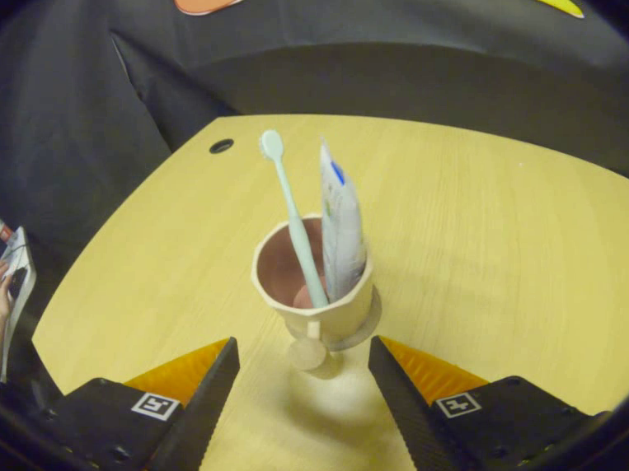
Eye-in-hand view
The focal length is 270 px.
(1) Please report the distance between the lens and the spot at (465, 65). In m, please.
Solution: 0.234 m.
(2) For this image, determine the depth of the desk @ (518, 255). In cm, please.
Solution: 20.6 cm.
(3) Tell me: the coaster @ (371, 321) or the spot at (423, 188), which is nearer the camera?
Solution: The coaster @ (371, 321).
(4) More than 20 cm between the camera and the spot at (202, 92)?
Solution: Yes.
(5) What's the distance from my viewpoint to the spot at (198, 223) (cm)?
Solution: 31.4 cm.
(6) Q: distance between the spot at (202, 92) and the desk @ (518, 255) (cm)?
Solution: 62.8 cm.
